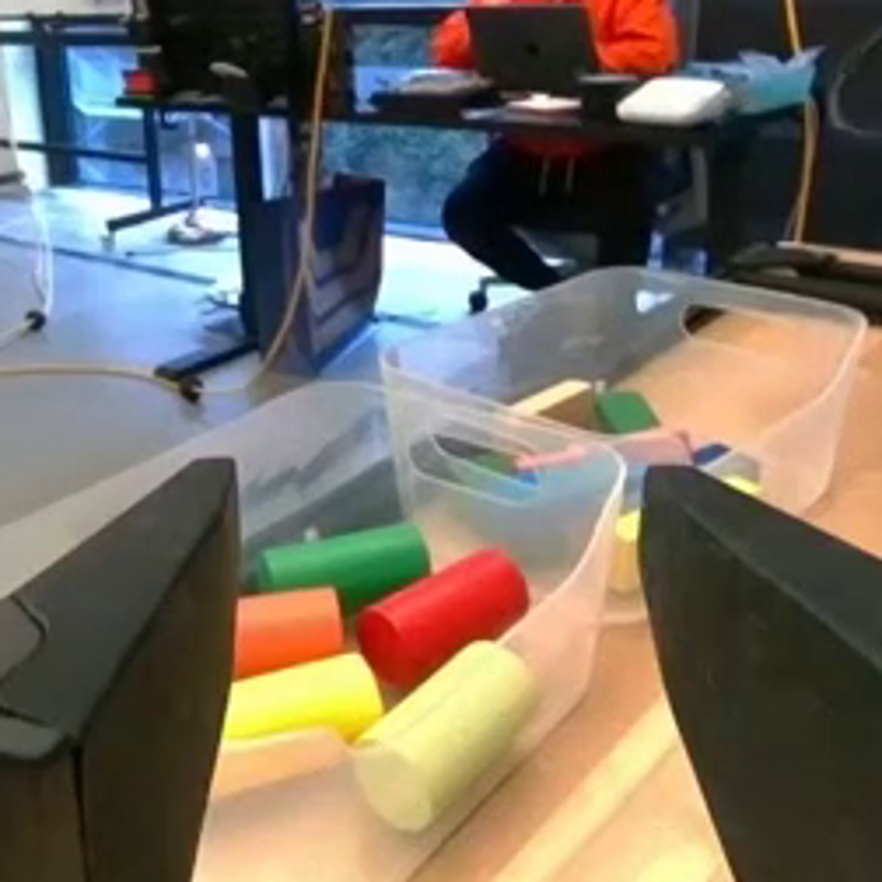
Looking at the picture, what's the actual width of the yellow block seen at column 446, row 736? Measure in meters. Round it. Approximately 0.03 meters.
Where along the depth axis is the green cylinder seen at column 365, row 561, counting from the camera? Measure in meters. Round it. Its depth is about 0.41 meters.
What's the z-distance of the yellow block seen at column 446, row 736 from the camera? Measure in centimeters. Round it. That's 33 centimeters.
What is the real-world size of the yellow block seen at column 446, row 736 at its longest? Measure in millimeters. Roughly 64 millimeters.
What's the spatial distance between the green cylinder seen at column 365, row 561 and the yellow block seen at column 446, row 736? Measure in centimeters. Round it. Roughly 9 centimeters.
